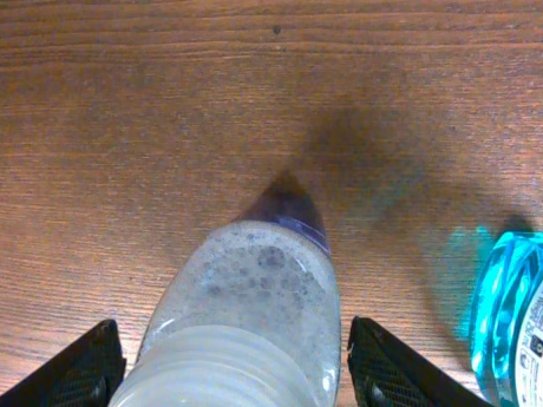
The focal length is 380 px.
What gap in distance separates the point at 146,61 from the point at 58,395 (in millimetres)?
162

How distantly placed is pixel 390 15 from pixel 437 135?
56 mm

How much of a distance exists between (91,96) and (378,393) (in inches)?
7.22

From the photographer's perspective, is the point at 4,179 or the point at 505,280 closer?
the point at 505,280

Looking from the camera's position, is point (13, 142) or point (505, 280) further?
point (13, 142)

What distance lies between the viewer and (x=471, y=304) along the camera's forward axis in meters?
0.18

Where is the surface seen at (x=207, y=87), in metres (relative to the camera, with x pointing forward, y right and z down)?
(0.182, -0.031, -0.056)

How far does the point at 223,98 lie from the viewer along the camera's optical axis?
0.598ft

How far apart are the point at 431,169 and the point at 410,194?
14 millimetres

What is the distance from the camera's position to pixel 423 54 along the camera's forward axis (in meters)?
0.17

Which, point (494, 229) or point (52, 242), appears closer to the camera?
point (494, 229)

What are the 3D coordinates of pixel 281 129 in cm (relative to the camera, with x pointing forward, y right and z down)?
(18.1, 0.4, -3.5)

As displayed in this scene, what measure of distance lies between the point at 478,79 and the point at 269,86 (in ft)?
0.29

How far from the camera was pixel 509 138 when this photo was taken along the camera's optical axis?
0.17 meters

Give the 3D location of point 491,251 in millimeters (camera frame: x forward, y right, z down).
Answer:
(169, 93, 21)

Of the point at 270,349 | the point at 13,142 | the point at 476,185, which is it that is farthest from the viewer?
the point at 13,142

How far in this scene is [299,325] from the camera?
86 mm

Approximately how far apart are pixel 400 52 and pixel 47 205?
0.628 ft

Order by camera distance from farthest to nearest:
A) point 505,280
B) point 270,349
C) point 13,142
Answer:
point 13,142
point 505,280
point 270,349

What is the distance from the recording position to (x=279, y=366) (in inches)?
2.91

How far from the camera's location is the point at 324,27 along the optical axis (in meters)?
0.17

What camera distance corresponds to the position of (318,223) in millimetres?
184

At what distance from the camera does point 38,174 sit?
0.20 m
